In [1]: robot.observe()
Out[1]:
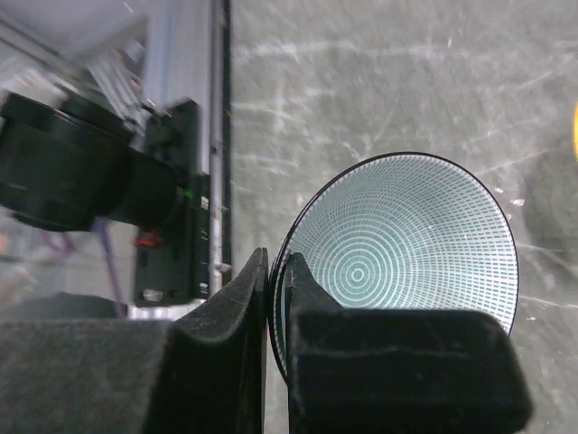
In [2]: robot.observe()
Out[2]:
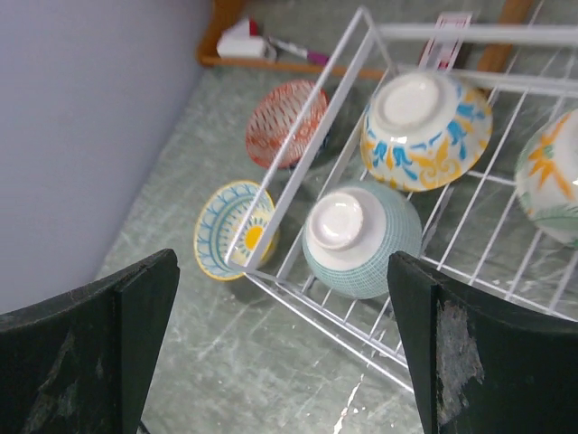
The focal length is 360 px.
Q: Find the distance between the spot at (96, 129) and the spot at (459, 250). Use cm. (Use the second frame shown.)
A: 57.8 centimetres
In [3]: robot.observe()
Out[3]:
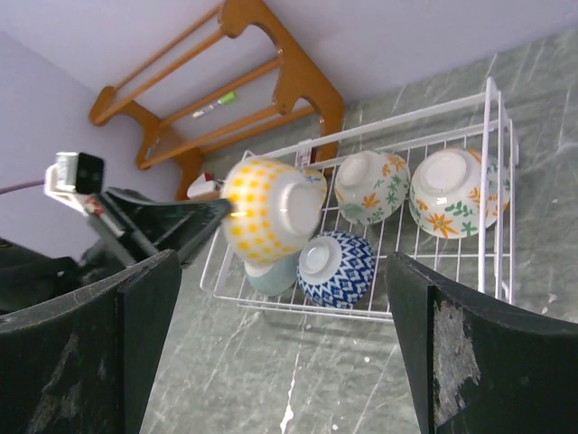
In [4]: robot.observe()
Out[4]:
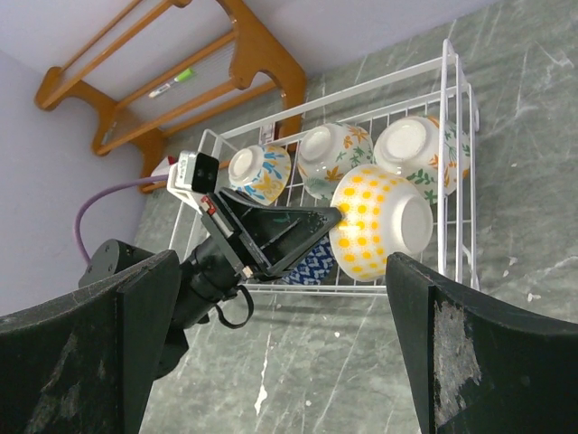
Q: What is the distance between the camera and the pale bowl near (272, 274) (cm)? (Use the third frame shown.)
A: 53.5 centimetres
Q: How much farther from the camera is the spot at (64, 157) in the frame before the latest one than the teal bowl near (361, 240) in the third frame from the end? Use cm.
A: 5.7 centimetres
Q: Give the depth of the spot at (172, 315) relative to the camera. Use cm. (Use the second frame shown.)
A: 50.5 centimetres
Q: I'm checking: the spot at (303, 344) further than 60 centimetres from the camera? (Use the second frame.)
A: no
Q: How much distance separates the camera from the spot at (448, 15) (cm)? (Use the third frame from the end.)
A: 38.8 centimetres
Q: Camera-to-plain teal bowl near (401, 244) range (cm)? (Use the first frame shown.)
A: 17.7 centimetres
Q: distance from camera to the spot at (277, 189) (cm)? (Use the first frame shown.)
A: 29.3 centimetres
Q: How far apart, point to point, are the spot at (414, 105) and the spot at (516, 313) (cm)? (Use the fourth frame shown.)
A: 44.8 centimetres
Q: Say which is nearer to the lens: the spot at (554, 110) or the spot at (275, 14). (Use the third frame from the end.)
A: the spot at (554, 110)
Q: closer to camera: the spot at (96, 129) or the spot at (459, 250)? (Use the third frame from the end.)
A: the spot at (459, 250)
